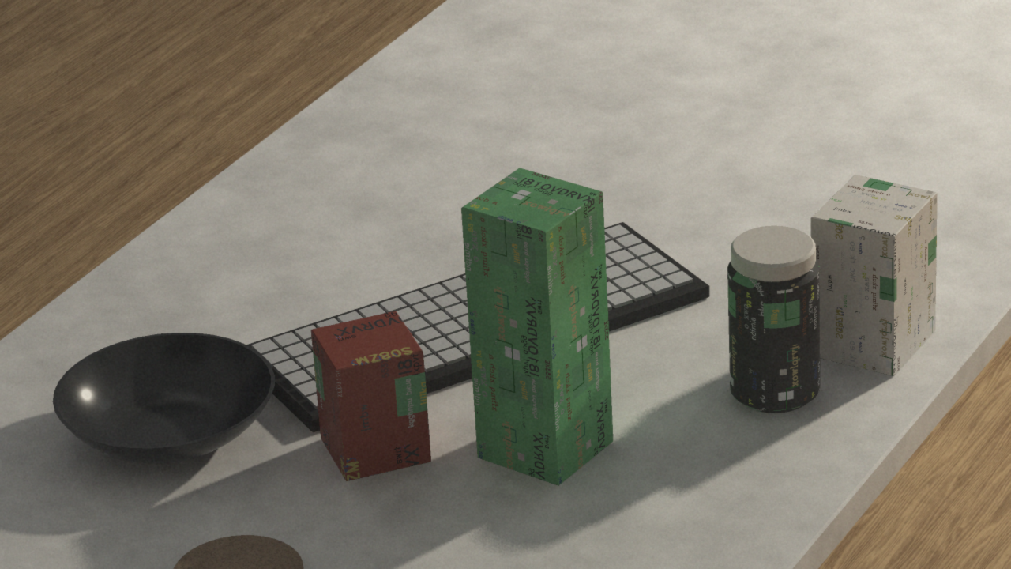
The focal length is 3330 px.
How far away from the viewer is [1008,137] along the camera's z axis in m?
2.880

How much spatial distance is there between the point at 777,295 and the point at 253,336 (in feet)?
1.471

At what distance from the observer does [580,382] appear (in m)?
2.423

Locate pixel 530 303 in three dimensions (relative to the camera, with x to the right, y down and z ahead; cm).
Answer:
(1.8, 1.3, 237.0)

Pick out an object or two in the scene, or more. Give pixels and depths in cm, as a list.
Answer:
- jar (774, 319): 246.1 cm
- box (371, 395): 242.8 cm

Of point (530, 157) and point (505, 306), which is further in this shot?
point (530, 157)

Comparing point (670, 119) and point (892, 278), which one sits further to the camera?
point (670, 119)

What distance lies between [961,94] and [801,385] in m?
0.555

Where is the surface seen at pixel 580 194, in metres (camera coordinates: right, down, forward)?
(0.054, -0.064, 2.376)

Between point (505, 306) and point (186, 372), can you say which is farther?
point (186, 372)

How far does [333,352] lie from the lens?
7.970 feet

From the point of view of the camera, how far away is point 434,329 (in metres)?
2.610

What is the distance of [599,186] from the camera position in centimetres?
284.0

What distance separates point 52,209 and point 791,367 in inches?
74.67

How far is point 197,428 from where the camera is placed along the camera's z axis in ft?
8.279

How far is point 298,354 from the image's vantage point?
2.587 meters

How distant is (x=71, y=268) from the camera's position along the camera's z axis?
406.6cm

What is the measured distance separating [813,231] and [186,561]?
1.774ft
